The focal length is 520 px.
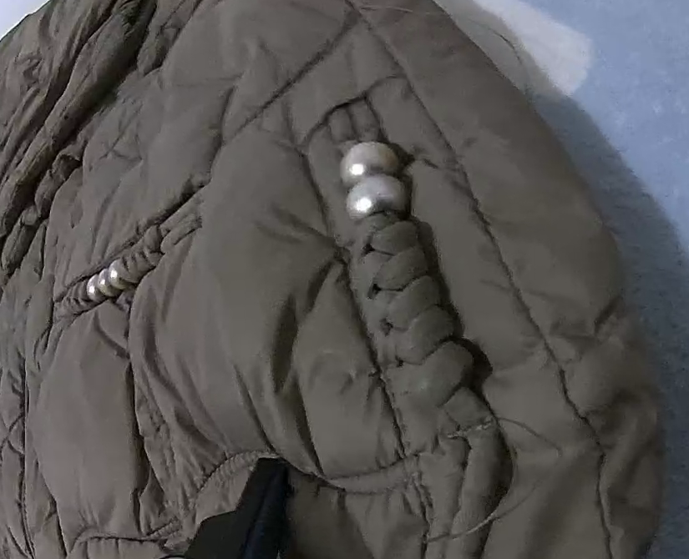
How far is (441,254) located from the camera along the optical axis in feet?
0.31

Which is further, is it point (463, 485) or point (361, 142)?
point (361, 142)

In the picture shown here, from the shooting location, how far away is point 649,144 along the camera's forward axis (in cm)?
9.5

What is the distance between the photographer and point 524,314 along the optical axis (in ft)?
0.27

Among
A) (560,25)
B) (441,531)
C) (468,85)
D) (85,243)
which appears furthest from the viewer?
(85,243)

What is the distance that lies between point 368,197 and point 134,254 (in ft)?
0.36

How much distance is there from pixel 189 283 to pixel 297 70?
0.215 ft

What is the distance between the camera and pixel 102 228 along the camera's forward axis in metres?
0.20

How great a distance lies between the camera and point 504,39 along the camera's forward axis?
0.14 metres

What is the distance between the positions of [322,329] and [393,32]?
0.08 metres

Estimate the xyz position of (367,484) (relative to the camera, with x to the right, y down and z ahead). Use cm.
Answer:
(0.4, 3.7, 8.9)

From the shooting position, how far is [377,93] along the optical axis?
0.373ft

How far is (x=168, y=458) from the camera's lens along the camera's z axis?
0.454 feet

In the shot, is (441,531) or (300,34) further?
(300,34)

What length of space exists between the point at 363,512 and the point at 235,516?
25mm

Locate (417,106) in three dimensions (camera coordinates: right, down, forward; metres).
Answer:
(0.015, -0.038, 0.107)

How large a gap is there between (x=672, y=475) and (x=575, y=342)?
0.03 metres

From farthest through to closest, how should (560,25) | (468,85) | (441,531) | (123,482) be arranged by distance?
1. (123,482)
2. (560,25)
3. (468,85)
4. (441,531)

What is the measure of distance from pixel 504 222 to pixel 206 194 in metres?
0.09

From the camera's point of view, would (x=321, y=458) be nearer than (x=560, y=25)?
Yes

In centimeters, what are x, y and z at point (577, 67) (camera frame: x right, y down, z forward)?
(5.8, -5.6, 11.5)

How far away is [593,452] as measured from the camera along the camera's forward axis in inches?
2.65

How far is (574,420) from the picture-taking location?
0.07m
